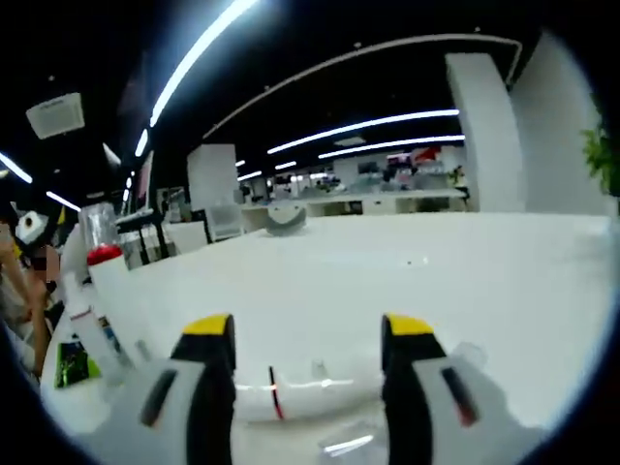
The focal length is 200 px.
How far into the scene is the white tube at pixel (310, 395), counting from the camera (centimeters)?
approximately 11.3 cm
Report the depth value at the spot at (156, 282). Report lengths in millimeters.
approximately 364 mm
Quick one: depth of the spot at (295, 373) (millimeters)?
approximately 139 mm
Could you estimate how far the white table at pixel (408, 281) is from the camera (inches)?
approximately 10.9 in
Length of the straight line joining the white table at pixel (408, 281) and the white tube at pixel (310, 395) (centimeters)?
approximately 22.6 cm
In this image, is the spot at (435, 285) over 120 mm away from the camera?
yep
